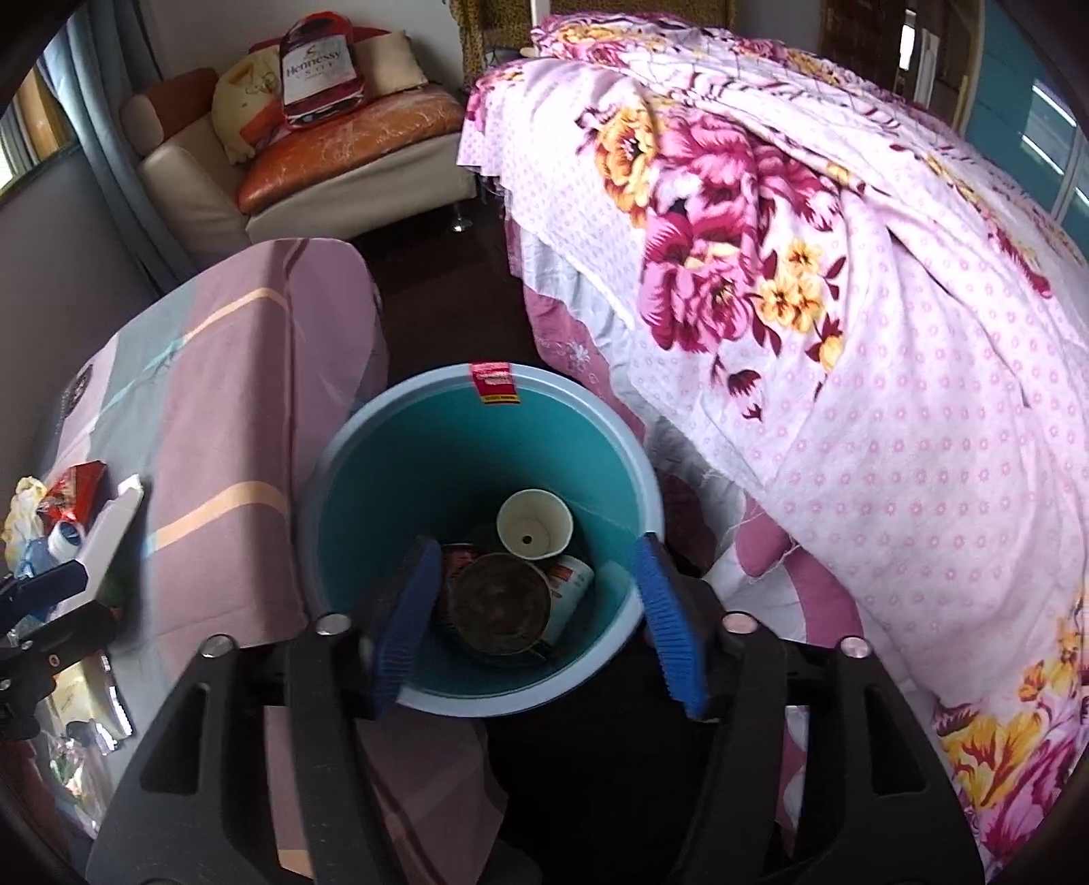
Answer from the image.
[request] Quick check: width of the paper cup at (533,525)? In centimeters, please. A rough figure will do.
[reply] approximately 8 centimeters
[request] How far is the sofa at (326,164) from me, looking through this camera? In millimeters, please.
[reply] approximately 781 millimeters
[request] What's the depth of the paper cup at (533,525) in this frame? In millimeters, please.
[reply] approximately 415 millimeters
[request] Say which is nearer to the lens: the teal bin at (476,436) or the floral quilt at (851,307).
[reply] the floral quilt
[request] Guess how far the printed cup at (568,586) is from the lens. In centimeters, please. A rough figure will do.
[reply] approximately 40 centimeters
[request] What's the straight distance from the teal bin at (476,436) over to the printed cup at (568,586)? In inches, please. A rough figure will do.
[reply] approximately 7 inches
